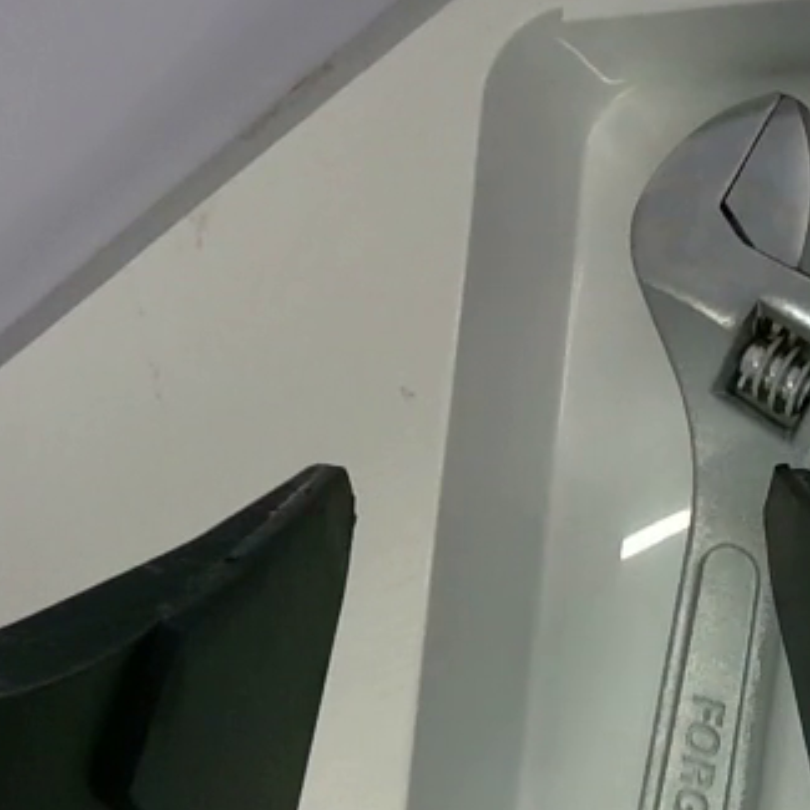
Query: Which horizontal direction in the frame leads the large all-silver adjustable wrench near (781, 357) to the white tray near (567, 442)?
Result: left
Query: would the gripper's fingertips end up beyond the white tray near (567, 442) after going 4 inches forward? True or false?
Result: true
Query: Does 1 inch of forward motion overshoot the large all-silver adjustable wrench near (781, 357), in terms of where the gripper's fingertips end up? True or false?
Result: false
